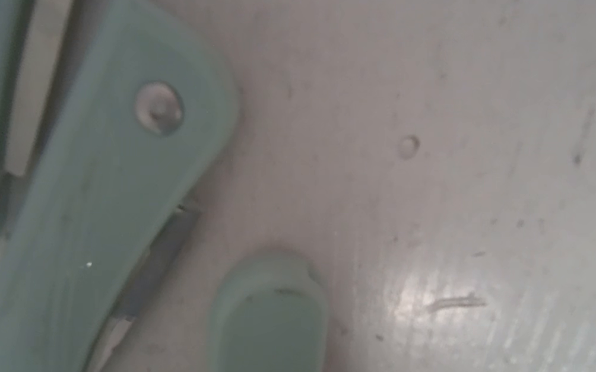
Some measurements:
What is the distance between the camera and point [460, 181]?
About 71 mm.
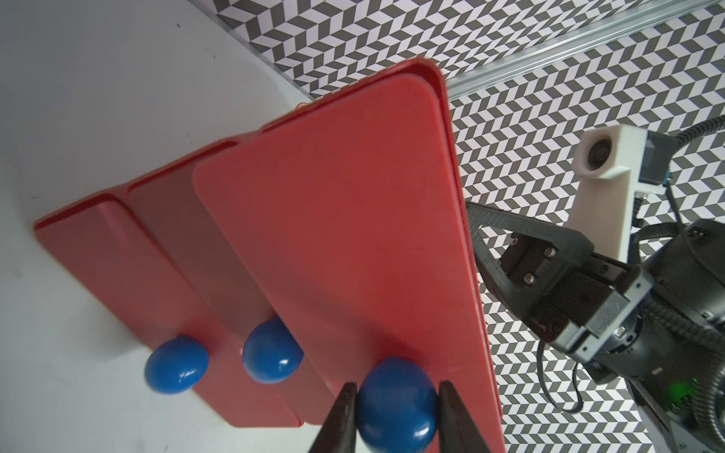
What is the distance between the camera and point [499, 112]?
About 565 mm.
